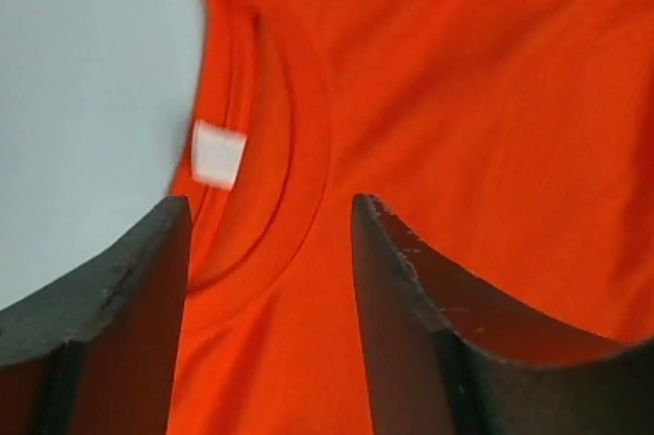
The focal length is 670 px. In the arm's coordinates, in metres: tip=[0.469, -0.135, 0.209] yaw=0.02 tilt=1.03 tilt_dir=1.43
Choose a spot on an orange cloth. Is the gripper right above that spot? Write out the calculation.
Orange cloth: at (579, 101)
Where the gripper would land: (171, 208)
Gap right in the image ~ 0.248 m
Gap up in the image ~ 0.063 m
Image right, in the arm's axes = (cos(yaw), sin(yaw)) = (cos(0.02), sin(0.02)) = (1.000, 0.020)
Image up, in the arm's axes = (-sin(yaw), cos(yaw)) = (-0.020, 1.000)
Move = gap right * image right + gap up * image up = 0.248 * (1.000, 0.020) + 0.063 * (-0.020, 1.000) = (0.247, 0.068) m
Goal = tip + move = (0.469, -0.135) + (0.247, 0.068) = (0.716, -0.067) m
Length of the move = sqrt(0.247**2 + 0.068**2) = 0.256 m
Lined up (within 0.02 m)? 0.256 >= 0.02, so no
